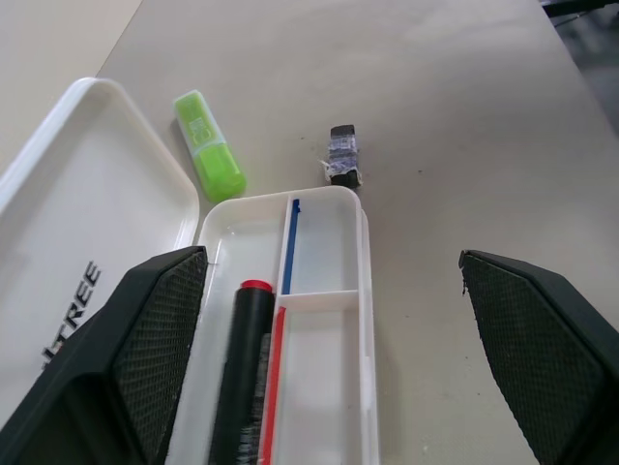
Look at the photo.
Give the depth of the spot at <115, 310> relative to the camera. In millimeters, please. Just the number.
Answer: 65
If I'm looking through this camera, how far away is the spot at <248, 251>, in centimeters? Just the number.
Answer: 25.0
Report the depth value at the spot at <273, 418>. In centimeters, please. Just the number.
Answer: 17.4
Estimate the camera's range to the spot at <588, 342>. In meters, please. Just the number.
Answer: 0.060
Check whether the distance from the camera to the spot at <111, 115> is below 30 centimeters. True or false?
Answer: True
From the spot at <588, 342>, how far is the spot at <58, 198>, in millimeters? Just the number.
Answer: 185
